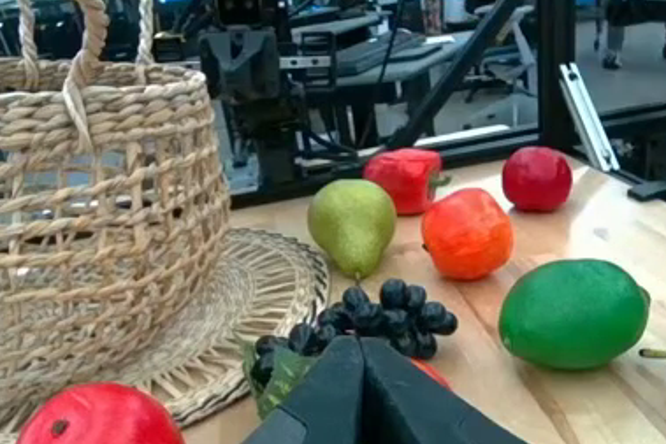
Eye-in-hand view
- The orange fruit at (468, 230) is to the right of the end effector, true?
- yes
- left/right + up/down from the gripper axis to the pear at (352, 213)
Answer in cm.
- right 3.1 cm, down 6.7 cm
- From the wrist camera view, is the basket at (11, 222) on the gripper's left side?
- yes
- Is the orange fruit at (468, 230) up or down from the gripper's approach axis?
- down
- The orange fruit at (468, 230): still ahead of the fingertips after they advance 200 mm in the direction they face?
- yes
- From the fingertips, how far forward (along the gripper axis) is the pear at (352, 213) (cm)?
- 38.7 cm
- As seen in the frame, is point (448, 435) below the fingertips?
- yes
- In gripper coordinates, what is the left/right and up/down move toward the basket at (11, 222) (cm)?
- left 18.0 cm, down 3.0 cm
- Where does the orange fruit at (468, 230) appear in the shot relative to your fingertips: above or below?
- above
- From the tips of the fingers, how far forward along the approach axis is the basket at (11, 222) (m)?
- 0.221 m
